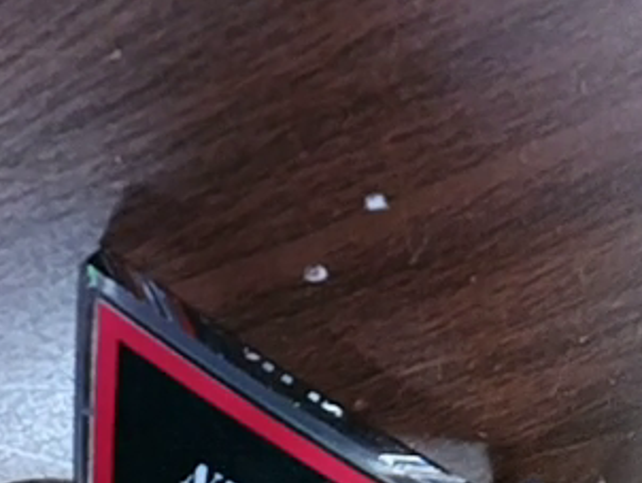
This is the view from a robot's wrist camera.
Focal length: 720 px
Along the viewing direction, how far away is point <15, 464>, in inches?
Close to 4.2 in.
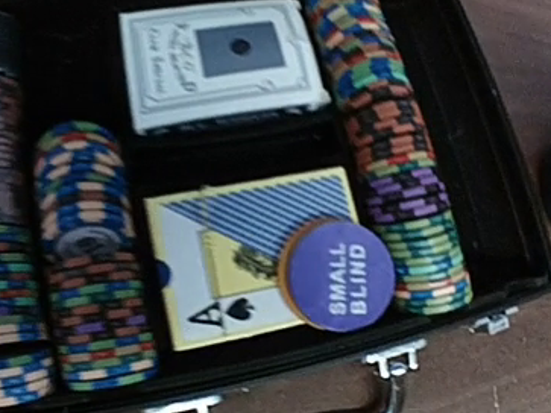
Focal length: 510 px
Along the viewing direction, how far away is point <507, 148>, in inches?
Close to 10.0 in.
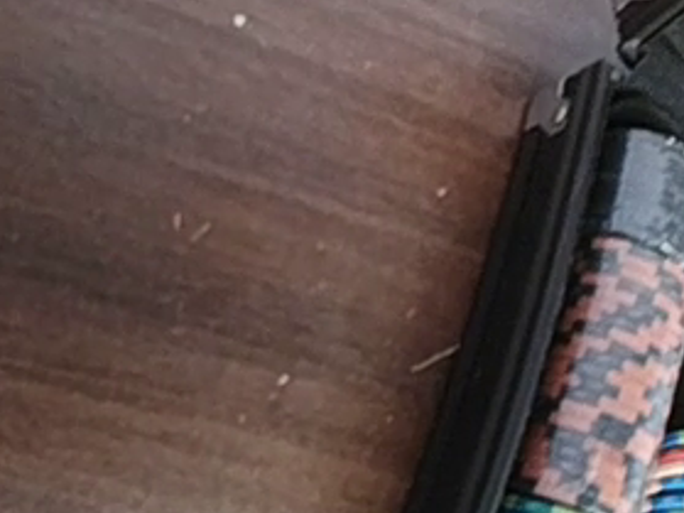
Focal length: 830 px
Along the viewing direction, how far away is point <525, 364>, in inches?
Close to 7.4 in.
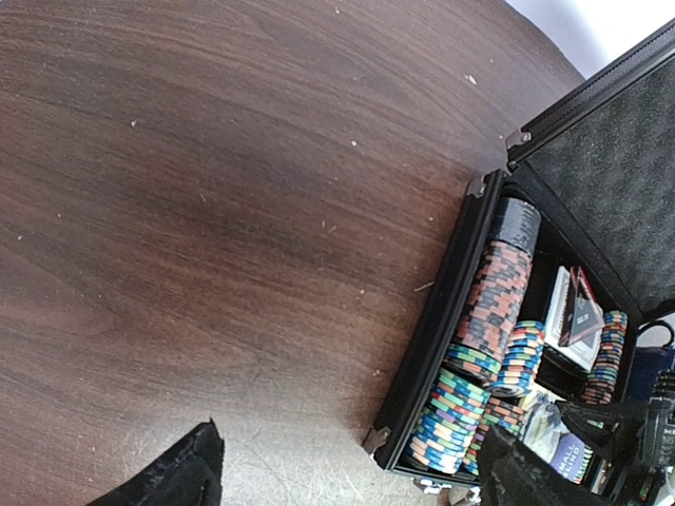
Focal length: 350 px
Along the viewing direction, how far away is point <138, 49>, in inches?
Close to 6.2 in.
